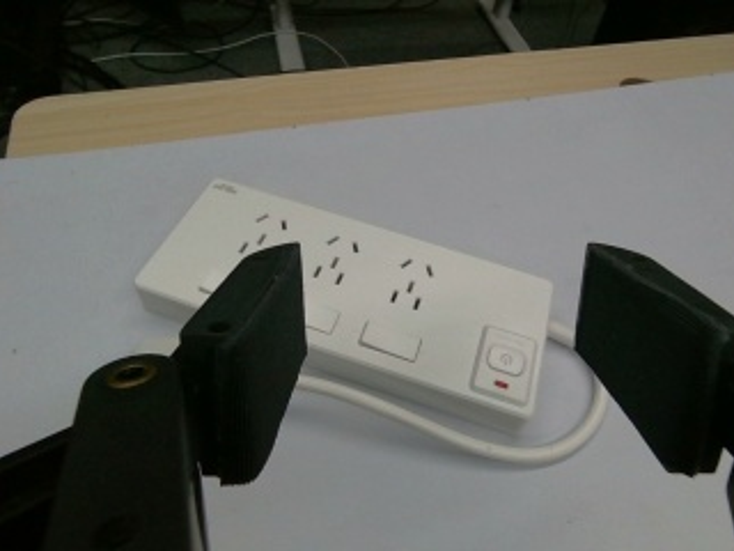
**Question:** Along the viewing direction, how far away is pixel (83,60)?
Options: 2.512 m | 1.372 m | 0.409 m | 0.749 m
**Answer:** 1.372 m

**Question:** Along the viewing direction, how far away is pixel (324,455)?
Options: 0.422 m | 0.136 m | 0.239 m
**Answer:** 0.239 m

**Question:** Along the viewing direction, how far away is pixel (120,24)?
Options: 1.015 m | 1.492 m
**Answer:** 1.492 m

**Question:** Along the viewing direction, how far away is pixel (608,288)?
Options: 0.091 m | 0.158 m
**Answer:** 0.091 m

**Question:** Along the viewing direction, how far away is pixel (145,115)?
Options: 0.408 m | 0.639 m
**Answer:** 0.408 m

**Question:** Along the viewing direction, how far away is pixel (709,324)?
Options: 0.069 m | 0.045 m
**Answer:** 0.069 m

